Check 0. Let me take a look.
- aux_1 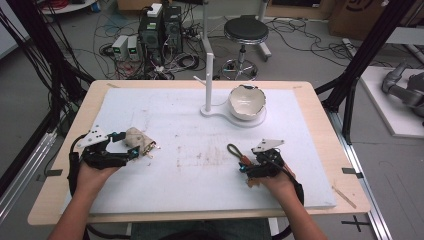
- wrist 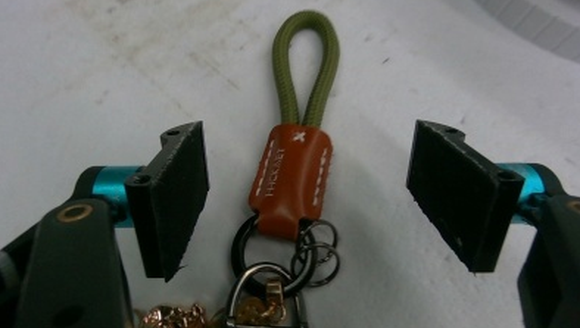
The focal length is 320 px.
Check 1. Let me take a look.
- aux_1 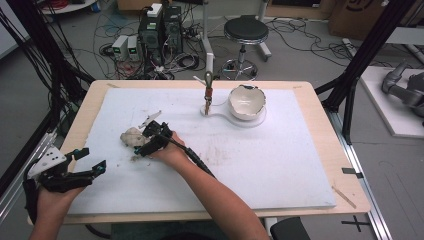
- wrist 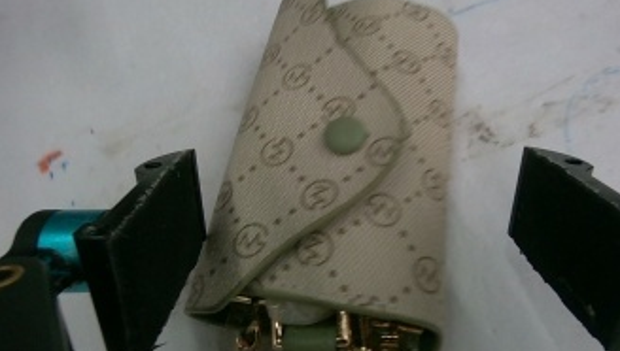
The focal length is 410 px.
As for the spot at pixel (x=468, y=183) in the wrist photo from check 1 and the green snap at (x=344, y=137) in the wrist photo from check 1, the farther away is the spot at pixel (x=468, y=183) in the wrist photo from check 1.
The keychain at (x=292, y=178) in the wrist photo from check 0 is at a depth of 10.3 cm.
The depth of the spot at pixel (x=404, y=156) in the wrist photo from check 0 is 12.1 cm.
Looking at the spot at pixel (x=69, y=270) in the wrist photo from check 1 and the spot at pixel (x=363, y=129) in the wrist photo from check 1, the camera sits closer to the spot at pixel (x=69, y=270) in the wrist photo from check 1.
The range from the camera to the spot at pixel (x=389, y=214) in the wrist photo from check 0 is 11.1 cm.
